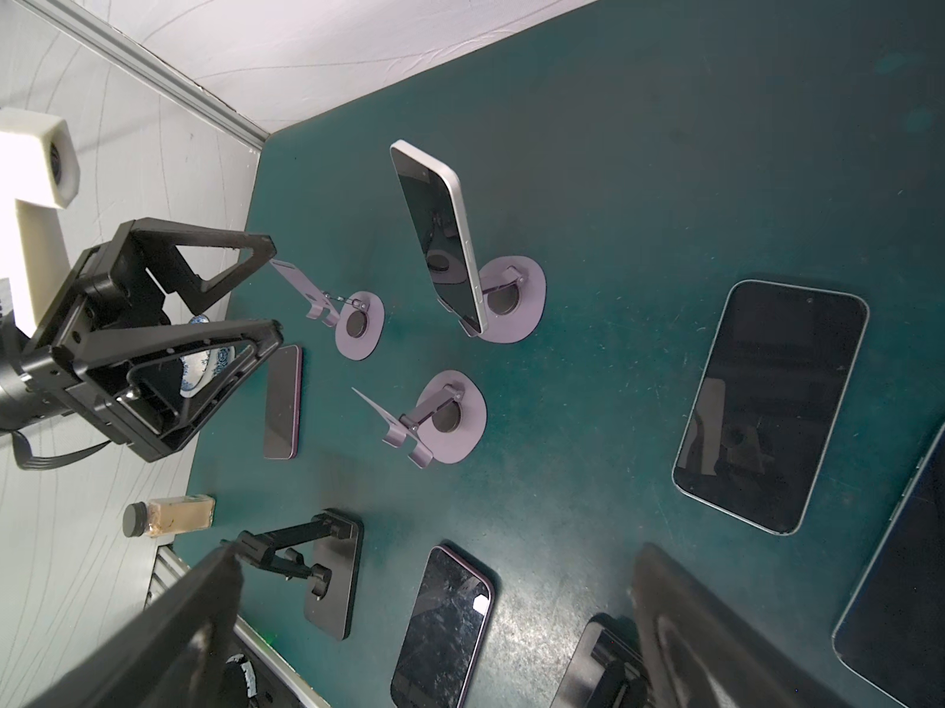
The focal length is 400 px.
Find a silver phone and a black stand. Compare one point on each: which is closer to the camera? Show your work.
Silver phone: at (429, 180), depth ≈ 25.0 cm
Black stand: at (335, 532), depth ≈ 43.8 cm
Compare the depths: 25.0 < 43.8
Closer to the camera: silver phone
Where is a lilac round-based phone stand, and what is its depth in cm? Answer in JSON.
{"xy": [449, 446], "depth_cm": 40.4}
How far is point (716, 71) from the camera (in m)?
0.330
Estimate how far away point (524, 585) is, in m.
0.337
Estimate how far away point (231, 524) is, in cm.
59.9
